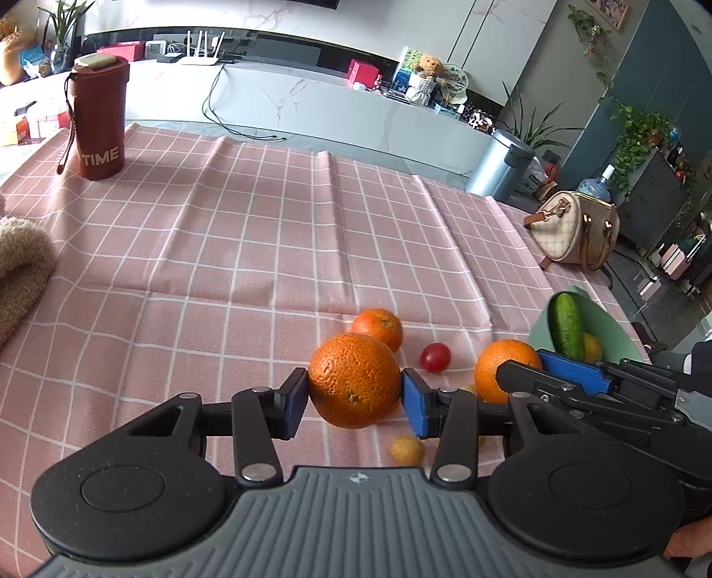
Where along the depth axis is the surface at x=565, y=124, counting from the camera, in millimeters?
About 1753 mm.
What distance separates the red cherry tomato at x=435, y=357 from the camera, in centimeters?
About 26.7 cm.
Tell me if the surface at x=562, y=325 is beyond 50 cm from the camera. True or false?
False.
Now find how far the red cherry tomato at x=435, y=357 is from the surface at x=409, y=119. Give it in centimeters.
About 155.2 cm.
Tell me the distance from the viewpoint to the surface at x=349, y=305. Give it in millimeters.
About 296 mm.
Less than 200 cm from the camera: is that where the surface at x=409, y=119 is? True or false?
True.
